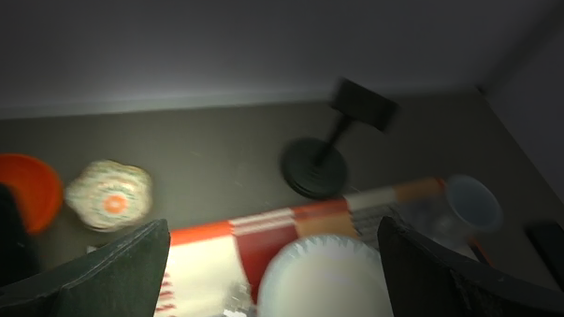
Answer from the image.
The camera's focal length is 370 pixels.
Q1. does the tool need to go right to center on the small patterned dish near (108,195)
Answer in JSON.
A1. {"estimate": false}

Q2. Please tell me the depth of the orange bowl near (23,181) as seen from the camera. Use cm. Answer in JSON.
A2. {"estimate_cm": 42.3}

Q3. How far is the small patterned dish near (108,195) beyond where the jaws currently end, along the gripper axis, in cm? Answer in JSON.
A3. {"estimate_cm": 19.3}

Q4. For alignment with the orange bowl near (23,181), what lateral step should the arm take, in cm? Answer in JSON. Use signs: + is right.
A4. {"right_cm": -29.0}

